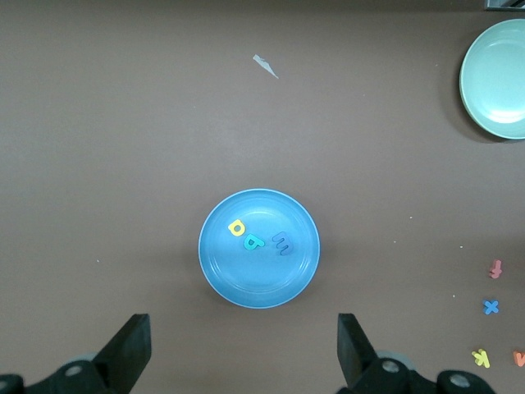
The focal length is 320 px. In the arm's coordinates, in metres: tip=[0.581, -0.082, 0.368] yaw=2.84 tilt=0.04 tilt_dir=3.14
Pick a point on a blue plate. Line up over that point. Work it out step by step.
Blue plate: at (259, 246)
Going straight down, the gripper lands at: (250, 221)
Offset right in the picture ≈ 0.014 m
Offset up in the picture ≈ -0.044 m
Picture right, in the arm's axes = (cos(yaw), sin(yaw)) = (cos(2.84), sin(2.84)) = (-0.955, 0.297)
Picture up, in the arm's axes = (-sin(yaw), cos(yaw)) = (-0.297, -0.955)
Move = offset right × picture right + offset up × picture up = 0.014 × (-0.955, 0.297) + (-0.044) × (-0.297, -0.955) = (0.000, 0.046) m
New position = tip + move = (0.581, -0.082) + (0.000, 0.046) = (0.581, -0.036) m
Distance to move = √(0.000² + 0.046²) = 0.046 m
Lined up before the move (within 0.02 m)? 0.046 ≥ 0.02, so no
